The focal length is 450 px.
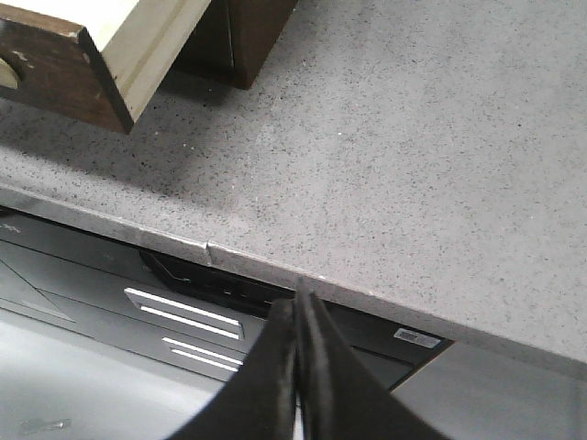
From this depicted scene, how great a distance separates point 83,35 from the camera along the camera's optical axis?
218mm

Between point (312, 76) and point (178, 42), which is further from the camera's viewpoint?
point (312, 76)

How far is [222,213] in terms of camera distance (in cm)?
37.6

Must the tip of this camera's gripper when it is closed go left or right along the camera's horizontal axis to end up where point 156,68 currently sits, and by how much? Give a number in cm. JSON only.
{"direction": "left", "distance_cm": 8.9}

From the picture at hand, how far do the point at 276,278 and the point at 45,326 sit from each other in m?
1.029

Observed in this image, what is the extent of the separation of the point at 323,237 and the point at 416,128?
0.152m

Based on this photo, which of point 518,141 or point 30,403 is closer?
point 518,141

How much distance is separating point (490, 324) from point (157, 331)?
1.958 feet

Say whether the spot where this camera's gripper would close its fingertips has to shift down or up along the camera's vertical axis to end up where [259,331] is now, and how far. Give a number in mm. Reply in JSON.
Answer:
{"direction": "down", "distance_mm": 130}

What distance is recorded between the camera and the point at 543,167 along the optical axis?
413 mm

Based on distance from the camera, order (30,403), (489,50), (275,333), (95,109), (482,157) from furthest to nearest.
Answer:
1. (30,403)
2. (489,50)
3. (482,157)
4. (95,109)
5. (275,333)

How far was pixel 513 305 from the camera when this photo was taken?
0.342 meters

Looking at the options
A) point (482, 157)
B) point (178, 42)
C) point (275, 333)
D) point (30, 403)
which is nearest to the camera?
point (275, 333)

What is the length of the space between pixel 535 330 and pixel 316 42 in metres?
0.347

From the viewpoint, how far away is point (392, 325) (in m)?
0.420

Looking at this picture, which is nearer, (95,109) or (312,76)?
(95,109)

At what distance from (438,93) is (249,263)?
0.261 meters

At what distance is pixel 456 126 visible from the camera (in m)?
0.436

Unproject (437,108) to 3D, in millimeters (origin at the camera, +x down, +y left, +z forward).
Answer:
(-99, -144, 447)

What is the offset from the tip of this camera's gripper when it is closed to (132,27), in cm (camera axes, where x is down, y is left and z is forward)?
(-13.3, 9.1, 13.6)

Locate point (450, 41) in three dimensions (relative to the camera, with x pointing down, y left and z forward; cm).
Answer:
(-18.4, -17.6, 50.0)

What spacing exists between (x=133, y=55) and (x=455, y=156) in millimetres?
290

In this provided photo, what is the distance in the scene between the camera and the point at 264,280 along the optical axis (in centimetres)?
38.3

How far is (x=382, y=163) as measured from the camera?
1.342ft

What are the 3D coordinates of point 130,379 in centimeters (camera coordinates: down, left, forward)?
(41.5, 38.9, 110.6)

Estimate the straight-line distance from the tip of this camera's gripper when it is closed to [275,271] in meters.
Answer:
0.247

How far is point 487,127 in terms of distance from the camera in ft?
1.432
